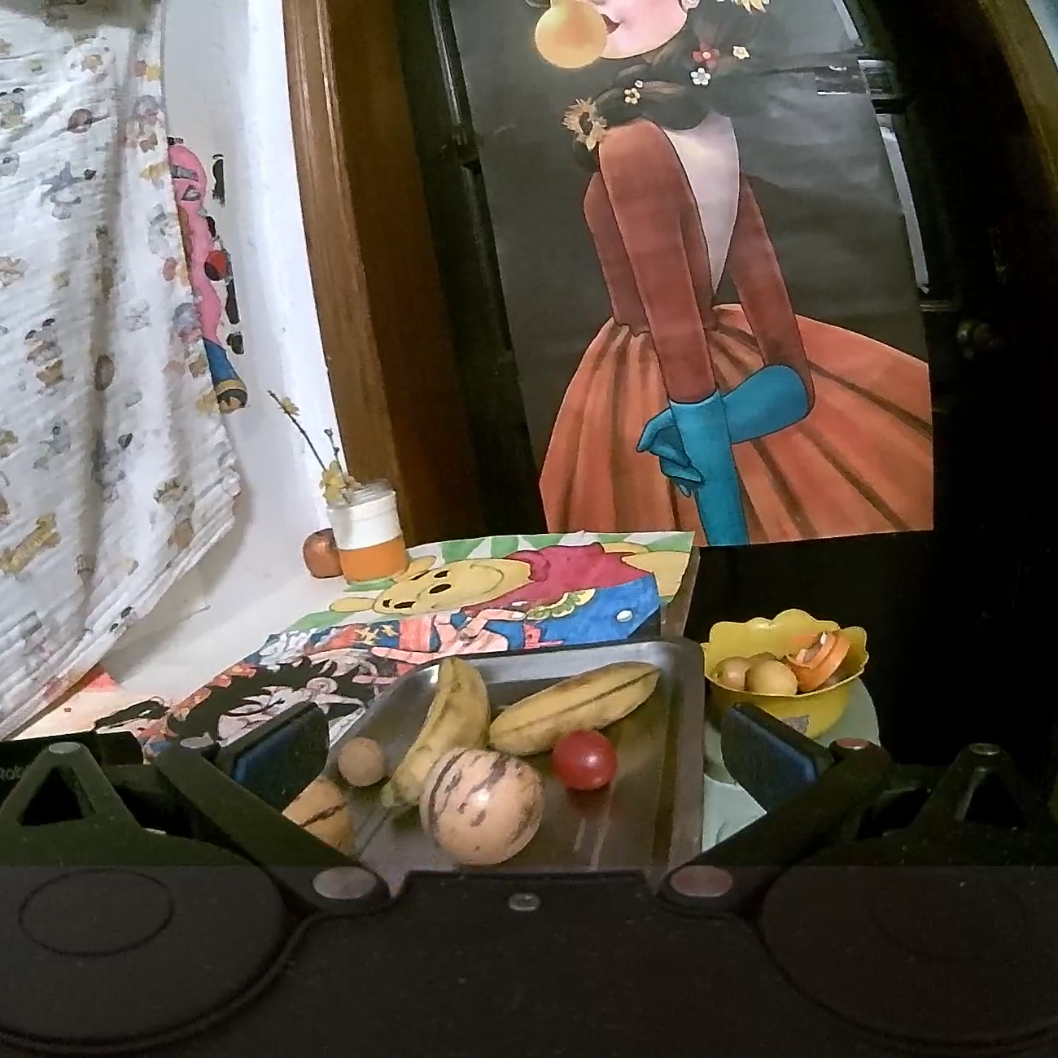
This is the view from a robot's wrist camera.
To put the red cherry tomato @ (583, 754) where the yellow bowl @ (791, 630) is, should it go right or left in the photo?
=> right
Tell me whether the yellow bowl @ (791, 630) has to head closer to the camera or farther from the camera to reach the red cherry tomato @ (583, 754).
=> closer
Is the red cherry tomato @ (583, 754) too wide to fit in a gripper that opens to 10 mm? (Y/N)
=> Y
